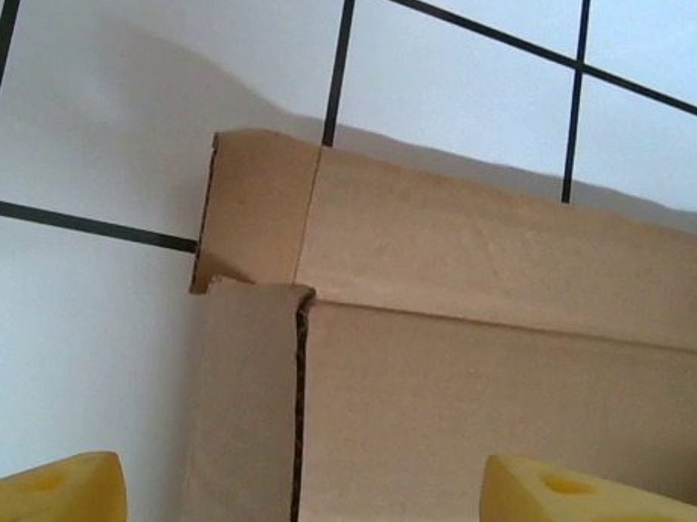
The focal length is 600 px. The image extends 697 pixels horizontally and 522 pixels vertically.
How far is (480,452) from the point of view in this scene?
215mm

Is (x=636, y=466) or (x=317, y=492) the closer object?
(x=317, y=492)

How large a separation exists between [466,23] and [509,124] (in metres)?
0.040

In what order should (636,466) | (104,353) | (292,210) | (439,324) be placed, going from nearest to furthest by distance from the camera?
1. (104,353)
2. (292,210)
3. (439,324)
4. (636,466)

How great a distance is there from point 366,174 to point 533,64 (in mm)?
88

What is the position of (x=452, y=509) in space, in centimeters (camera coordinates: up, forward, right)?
(-8.5, 20.9, 3.5)

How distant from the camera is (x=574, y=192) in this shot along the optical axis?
241 millimetres

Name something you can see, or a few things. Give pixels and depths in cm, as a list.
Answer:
- tiles (116,95): 17.1 cm
- box (525,399): 22.5 cm

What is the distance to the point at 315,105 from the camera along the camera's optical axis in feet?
0.647

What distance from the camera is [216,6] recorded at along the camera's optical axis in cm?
18.5

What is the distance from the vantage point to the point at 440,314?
21.2 cm

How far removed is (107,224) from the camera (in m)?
0.168

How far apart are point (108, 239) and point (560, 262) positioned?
0.529ft

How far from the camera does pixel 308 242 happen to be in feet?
0.622

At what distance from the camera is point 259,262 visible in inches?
7.21

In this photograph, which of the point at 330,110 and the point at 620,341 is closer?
the point at 330,110

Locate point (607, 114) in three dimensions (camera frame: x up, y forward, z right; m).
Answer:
(0.059, 0.251, 0.104)

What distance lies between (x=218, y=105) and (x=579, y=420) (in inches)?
6.87
